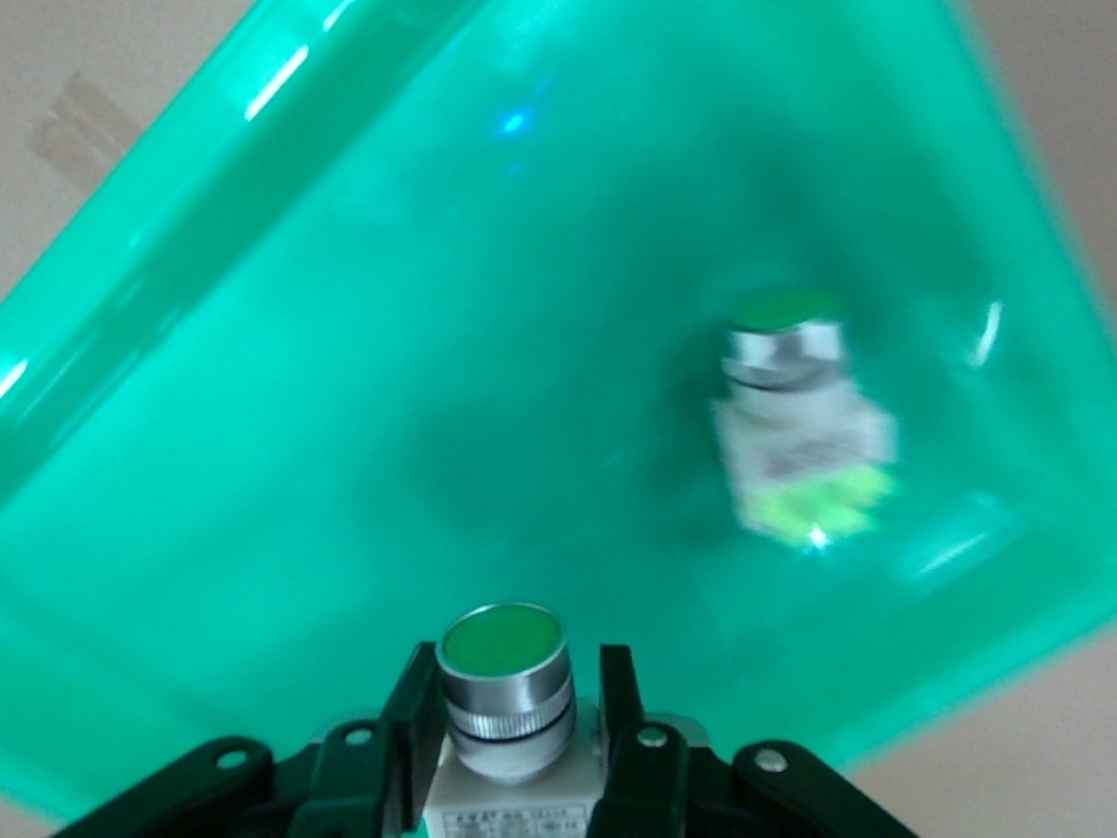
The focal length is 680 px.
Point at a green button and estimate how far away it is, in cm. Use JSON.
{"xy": [501, 641], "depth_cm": 13.9}
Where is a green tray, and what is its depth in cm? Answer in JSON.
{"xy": [358, 370], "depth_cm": 18.4}
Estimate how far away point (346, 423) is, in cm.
19.1
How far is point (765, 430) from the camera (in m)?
0.17
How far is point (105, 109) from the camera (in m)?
0.15
